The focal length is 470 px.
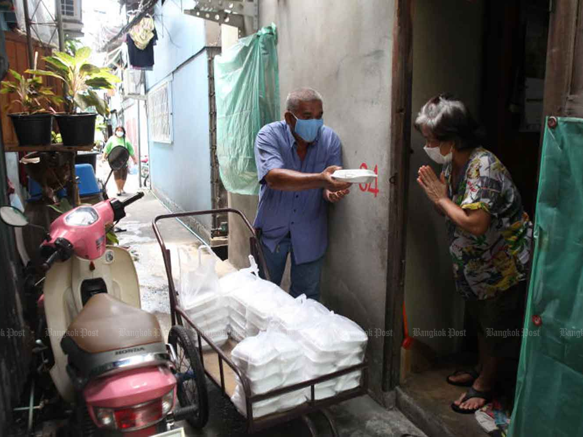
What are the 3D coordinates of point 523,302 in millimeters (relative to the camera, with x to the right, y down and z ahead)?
(1422, 513, 2896)

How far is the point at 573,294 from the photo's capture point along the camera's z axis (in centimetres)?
182

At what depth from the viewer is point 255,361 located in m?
2.31

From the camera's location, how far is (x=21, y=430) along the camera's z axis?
3.01 m

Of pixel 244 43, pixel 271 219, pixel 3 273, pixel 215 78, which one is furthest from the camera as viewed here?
pixel 215 78

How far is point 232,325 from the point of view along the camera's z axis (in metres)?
3.23

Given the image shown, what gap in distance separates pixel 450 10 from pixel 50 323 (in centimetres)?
321

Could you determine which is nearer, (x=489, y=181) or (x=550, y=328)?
(x=550, y=328)

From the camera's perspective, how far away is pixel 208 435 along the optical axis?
119 inches

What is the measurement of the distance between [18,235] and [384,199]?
280 centimetres

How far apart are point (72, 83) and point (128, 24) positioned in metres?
9.40

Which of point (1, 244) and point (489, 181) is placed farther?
point (1, 244)

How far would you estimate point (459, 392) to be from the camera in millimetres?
3153

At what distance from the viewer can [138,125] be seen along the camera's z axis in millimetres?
18481

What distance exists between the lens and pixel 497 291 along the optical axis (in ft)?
8.93

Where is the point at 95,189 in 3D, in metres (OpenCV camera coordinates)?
(-2.62, -0.39, 6.34)

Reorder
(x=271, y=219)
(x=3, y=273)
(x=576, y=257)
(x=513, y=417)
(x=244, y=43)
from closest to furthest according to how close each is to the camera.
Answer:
(x=576, y=257)
(x=513, y=417)
(x=3, y=273)
(x=271, y=219)
(x=244, y=43)

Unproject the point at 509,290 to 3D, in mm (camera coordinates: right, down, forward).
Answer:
(1264, 416, 2740)

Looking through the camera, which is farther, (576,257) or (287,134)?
(287,134)

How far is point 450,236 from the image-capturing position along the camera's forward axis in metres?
2.86

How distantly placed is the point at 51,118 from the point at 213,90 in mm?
4337

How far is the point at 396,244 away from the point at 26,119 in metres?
2.85

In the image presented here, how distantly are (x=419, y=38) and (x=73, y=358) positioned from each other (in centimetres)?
267
